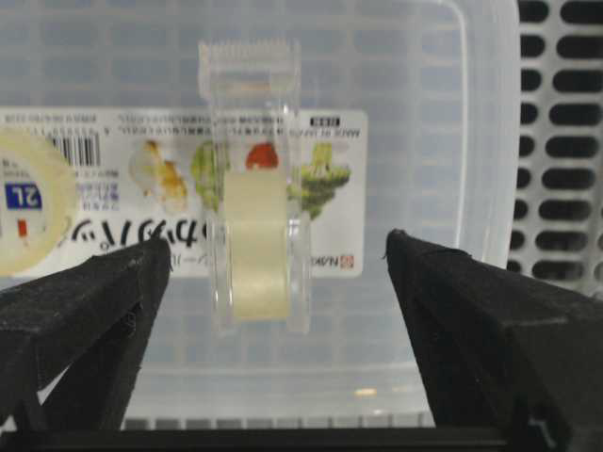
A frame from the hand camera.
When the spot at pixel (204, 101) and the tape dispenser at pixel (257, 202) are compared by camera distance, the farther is the spot at pixel (204, 101).
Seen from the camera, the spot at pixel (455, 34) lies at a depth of 20cm.
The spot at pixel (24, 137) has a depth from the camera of 19cm.
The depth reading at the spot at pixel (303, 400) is 22cm.
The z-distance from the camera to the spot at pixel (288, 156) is 19cm.
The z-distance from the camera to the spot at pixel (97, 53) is 19cm.
